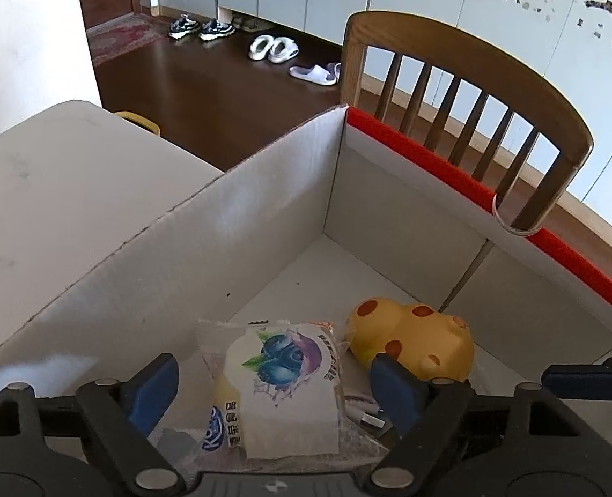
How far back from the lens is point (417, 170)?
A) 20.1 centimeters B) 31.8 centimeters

A

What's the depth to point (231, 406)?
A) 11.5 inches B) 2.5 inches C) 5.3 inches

C

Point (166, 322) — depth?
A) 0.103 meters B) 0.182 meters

B

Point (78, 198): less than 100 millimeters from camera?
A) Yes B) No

B

